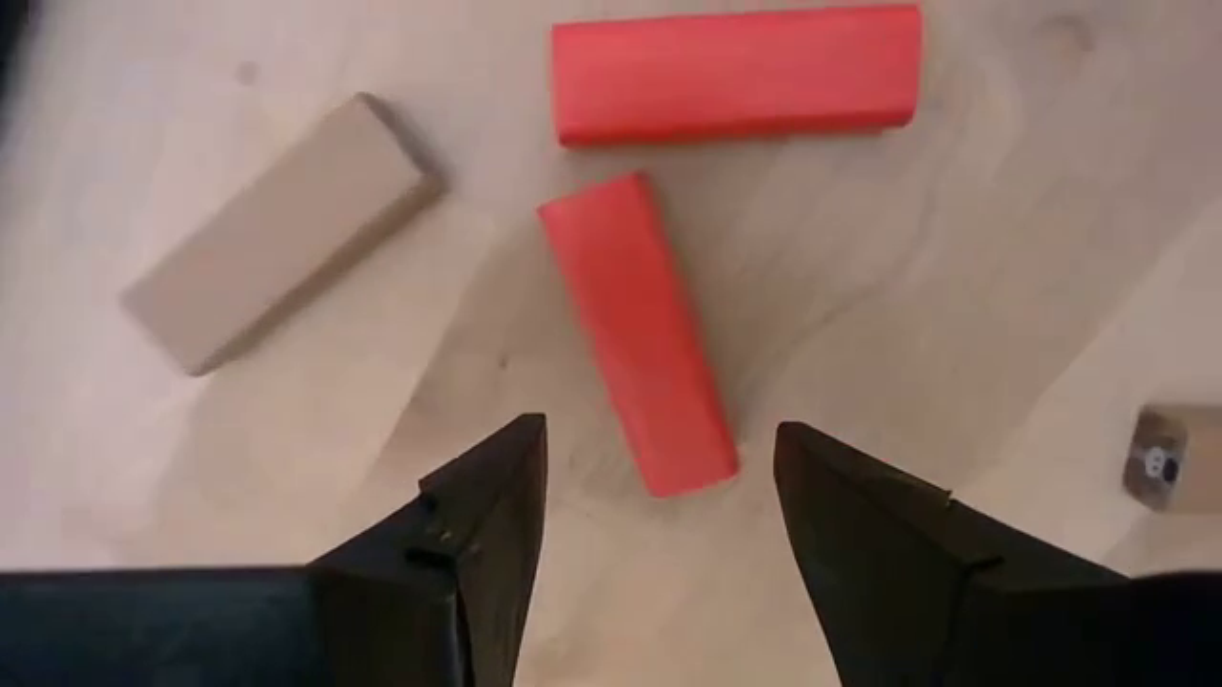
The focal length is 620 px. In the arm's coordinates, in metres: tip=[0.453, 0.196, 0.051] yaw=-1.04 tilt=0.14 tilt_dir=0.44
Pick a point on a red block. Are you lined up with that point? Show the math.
Red block: at (640, 334)
Spot straight below the gripper: (658, 399)
Offset right in the picture ~ -0.004 m
Offset up in the picture ~ 0.015 m
Picture right, in the arm's axes = (cos(yaw), sin(yaw)) = (cos(-1.04), sin(-1.04)) = (0.506, -0.862)
Picture up, in the arm's axes = (-sin(yaw), cos(yaw)) = (0.862, 0.506)
Move = offset right * picture right + offset up * picture up = -0.004 * (0.506, -0.862) + 0.015 * (0.862, 0.506) = (0.011, 0.011) m
New position = tip + move = (0.453, 0.196) + (0.011, 0.011) = (0.464, 0.207) m
Length of the move = sqrt(0.011**2 + 0.011**2) = 0.016 m
Lined up (within 0.02 m)? 0.016 < 0.02, so yes
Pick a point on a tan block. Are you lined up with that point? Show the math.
Tan block: at (277, 228)
Spot straight below the gripper: (658, 399)
Offset right in the picture ~ -0.084 m
Offset up in the picture ~ 0.040 m
Picture right, in the arm's axes = (cos(yaw), sin(yaw)) = (cos(-1.04), sin(-1.04)) = (0.506, -0.862)
Picture up, in the arm's axes = (-sin(yaw), cos(yaw)) = (0.862, 0.506)
Move = offset right * picture right + offset up * picture up = -0.084 * (0.506, -0.862) + 0.040 * (0.862, 0.506) = (-0.008, 0.093) m
New position = tip + move = (0.453, 0.196) + (-0.008, 0.093) = (0.445, 0.289) m
Length of the move = sqrt((-0.008)**2 + 0.093**2) = 0.093 m
Lined up (within 0.02 m)? 0.093 >= 0.02, so no
